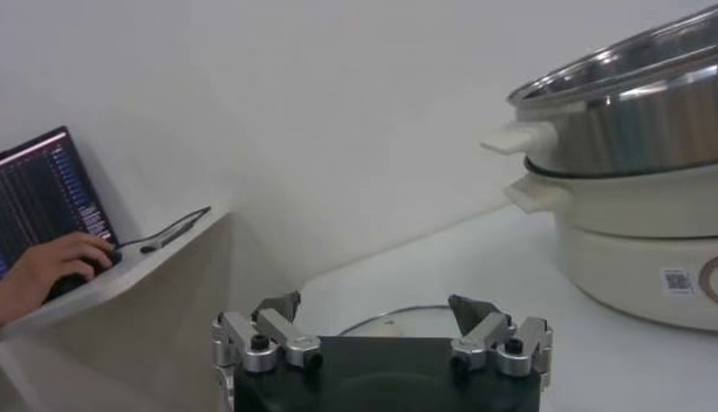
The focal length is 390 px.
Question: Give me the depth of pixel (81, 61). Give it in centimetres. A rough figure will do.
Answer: 71 centimetres

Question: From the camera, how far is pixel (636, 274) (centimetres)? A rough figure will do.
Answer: 32 centimetres

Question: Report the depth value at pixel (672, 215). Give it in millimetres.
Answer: 277 millimetres

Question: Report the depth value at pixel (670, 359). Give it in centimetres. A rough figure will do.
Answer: 30 centimetres

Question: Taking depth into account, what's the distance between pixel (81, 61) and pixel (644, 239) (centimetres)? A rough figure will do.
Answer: 90 centimetres

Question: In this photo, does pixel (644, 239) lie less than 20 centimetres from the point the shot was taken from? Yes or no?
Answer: no

